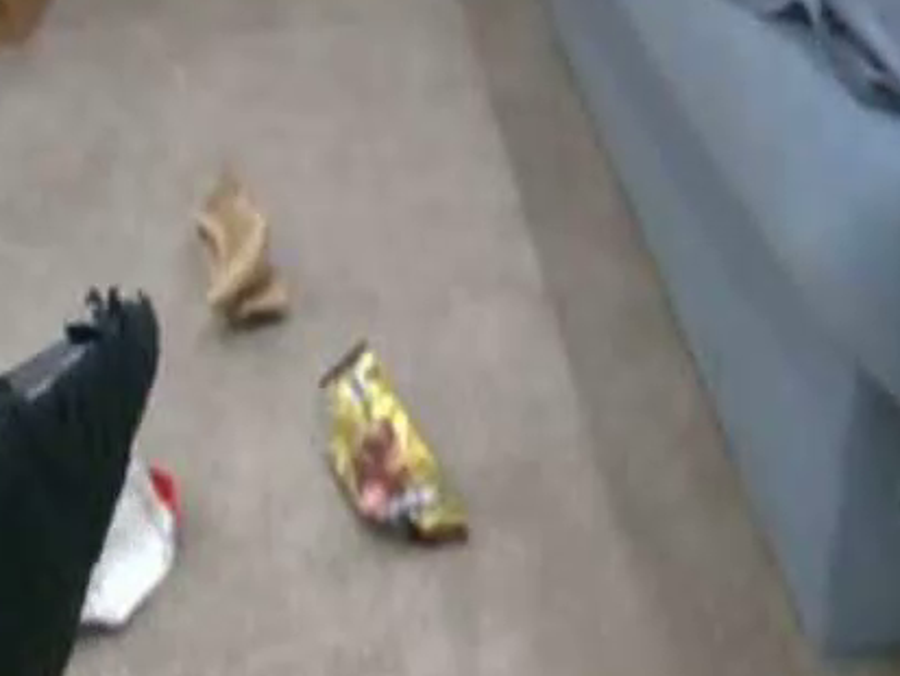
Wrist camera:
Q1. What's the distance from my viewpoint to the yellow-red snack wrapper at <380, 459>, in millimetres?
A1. 857 mm.

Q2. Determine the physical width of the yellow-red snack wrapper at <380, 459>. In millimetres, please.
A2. 72 mm.

